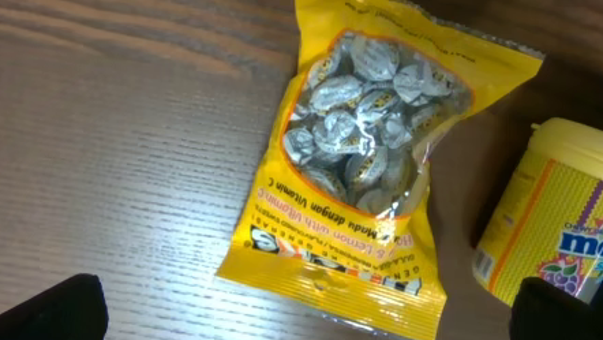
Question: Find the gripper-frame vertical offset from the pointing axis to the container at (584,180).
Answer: 3.0 cm down.

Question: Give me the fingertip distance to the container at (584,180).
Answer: 16.2 cm.

